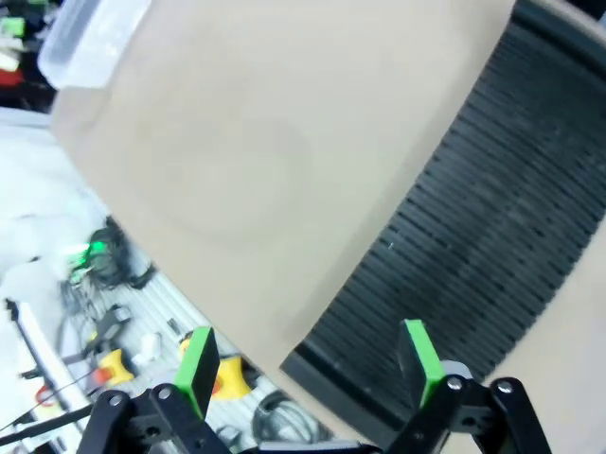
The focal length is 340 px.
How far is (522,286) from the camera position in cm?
26.8

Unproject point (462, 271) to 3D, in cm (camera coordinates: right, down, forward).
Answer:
(14.7, 3.5, 29.4)

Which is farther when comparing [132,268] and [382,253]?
[132,268]

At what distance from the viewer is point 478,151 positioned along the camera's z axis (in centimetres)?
28.2

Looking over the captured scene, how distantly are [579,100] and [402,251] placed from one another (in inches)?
9.28

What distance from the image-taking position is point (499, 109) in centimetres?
26.9

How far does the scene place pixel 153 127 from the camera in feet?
1.582

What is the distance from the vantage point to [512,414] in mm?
73

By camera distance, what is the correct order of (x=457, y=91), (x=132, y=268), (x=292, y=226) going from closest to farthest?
(x=457, y=91) < (x=292, y=226) < (x=132, y=268)

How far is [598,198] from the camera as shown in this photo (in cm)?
22.9

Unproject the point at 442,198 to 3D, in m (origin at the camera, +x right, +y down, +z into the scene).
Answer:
(0.128, -0.034, 0.298)

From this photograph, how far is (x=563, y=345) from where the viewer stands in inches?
9.97

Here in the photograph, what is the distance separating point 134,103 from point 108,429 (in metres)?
0.559

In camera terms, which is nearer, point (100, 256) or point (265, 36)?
point (265, 36)

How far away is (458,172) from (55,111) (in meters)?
0.859

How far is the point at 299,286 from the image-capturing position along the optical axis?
0.387 meters

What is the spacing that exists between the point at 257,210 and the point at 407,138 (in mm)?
193

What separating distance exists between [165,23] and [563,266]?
65.2 centimetres

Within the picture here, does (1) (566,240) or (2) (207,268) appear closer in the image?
(1) (566,240)

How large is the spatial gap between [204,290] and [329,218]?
204mm

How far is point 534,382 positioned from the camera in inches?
10.46

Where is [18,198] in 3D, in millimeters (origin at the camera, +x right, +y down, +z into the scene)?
(-1525, -195, 1367)

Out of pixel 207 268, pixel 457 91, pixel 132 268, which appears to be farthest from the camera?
pixel 132 268
